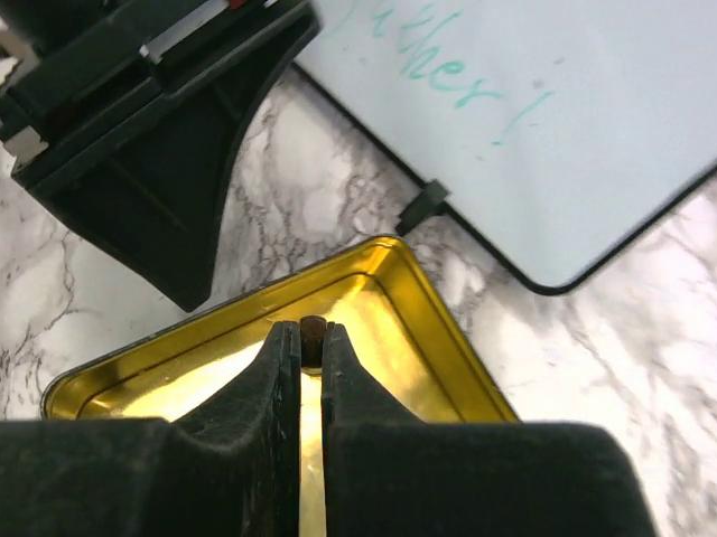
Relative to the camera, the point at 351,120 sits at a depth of 302 mm.
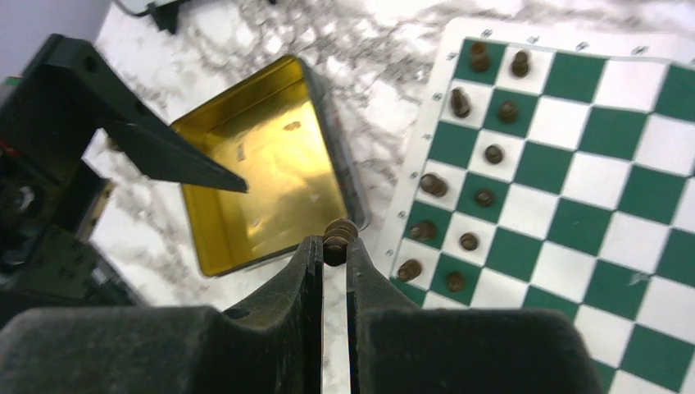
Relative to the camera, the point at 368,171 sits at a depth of 344 mm.
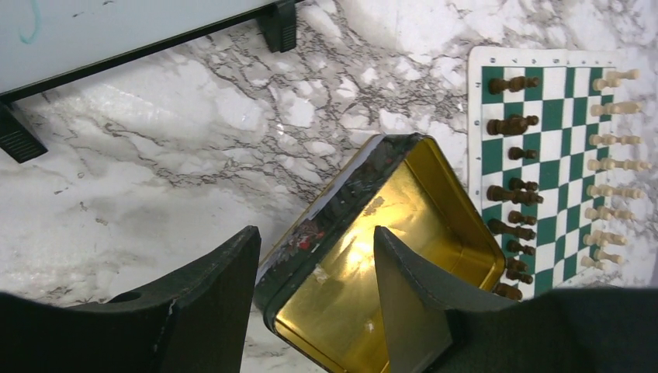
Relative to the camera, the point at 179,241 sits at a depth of 217 mm.
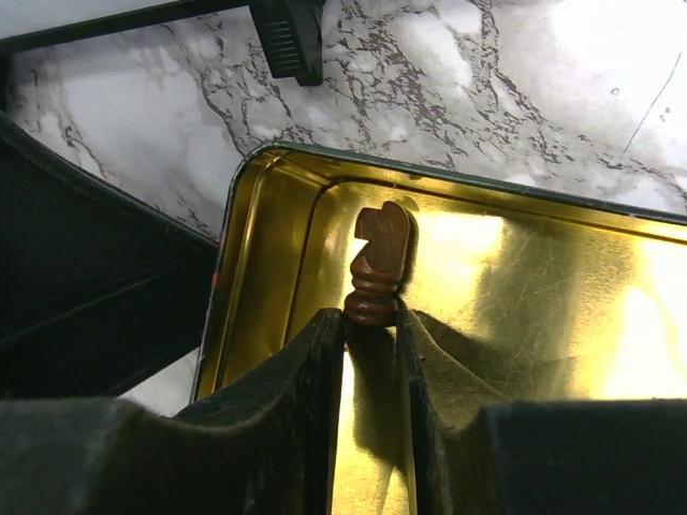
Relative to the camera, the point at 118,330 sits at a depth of 116 mm.
